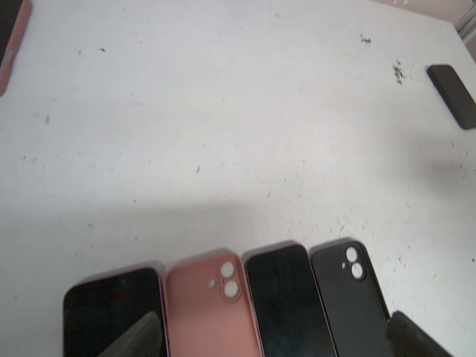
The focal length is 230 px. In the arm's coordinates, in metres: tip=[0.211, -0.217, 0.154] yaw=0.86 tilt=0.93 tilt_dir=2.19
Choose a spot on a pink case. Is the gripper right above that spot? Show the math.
Pink case: pixel (216, 356)
Where the gripper would land: (225, 313)
Error right in the picture ~ -0.006 m
Error up in the picture ~ -0.031 m
Picture right, in the arm's axes = (cos(yaw), sin(yaw)) = (cos(0.86), sin(0.86)) = (0.652, 0.758)
Picture up, in the arm's axes = (-sin(yaw), cos(yaw)) = (-0.758, 0.652)
Move = error right * picture right + error up * picture up = -0.006 * (0.652, 0.758) + (-0.031) * (-0.758, 0.652) = (0.020, -0.025) m
Target = tip + move = (0.211, -0.217) + (0.020, -0.025) = (0.231, -0.242) m
Length of the move = sqrt(0.020**2 + (-0.025)**2) = 0.032 m
Lined up (within 0.02 m)? 0.032 >= 0.02, so no
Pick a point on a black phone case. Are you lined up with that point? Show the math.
Black phone case: pixel (353, 301)
Where the gripper would land: (225, 313)
Error right in the picture ~ 0.141 m
Error up in the picture ~ 0.009 m
Picture right, in the arm's axes = (cos(yaw), sin(yaw)) = (cos(0.86), sin(0.86)) = (0.652, 0.758)
Picture up, in the arm's axes = (-sin(yaw), cos(yaw)) = (-0.758, 0.652)
Move = error right * picture right + error up * picture up = 0.141 * (0.652, 0.758) + 0.009 * (-0.758, 0.652) = (0.085, 0.113) m
Target = tip + move = (0.211, -0.217) + (0.085, 0.113) = (0.296, -0.104) m
Length of the move = sqrt(0.085**2 + 0.113**2) = 0.141 m
Lined up (within 0.02 m)? 0.141 >= 0.02, so no
